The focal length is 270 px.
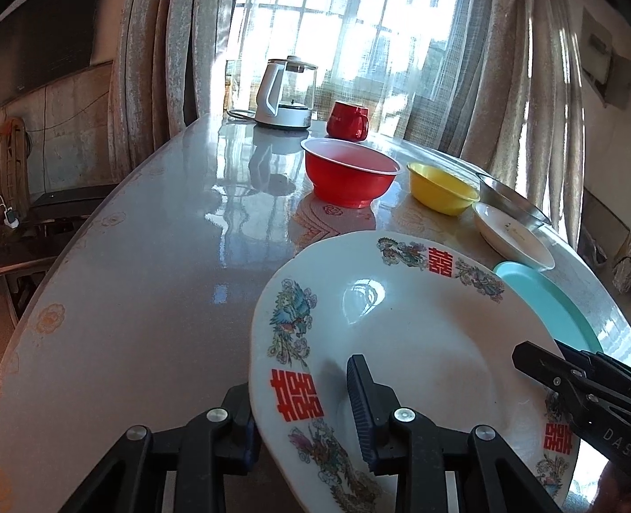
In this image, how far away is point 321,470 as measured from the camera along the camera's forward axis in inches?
2.56

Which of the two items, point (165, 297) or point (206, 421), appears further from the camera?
point (165, 297)

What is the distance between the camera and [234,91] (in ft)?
2.809

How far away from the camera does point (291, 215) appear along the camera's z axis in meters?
0.256

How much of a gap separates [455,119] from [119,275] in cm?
132.4

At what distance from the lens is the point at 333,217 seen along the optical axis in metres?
0.269

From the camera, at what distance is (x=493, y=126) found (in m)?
0.905

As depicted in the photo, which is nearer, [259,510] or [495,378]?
[259,510]

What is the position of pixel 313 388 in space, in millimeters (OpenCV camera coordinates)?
(-1, 50, 96)

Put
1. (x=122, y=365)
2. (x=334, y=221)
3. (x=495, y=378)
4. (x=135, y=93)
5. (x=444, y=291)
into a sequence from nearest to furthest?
(x=122, y=365)
(x=495, y=378)
(x=444, y=291)
(x=334, y=221)
(x=135, y=93)

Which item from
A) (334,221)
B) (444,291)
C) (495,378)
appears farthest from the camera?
(334,221)

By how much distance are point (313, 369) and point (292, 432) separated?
0.115ft

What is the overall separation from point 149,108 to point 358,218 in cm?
103.1

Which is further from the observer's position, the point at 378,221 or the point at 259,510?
the point at 378,221

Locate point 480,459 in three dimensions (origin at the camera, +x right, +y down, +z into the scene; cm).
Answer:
(4.5, 5.2, 4.8)

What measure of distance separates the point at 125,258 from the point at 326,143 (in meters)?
0.258

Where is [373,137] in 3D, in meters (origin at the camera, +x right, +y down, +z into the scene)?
(0.161, -0.336, 0.707)

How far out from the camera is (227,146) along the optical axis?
415mm

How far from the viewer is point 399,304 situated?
167mm

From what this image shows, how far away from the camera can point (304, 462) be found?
0.210 feet

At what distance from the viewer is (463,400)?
0.402ft

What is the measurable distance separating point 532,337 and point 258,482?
19.0 cm

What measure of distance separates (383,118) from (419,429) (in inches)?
45.70
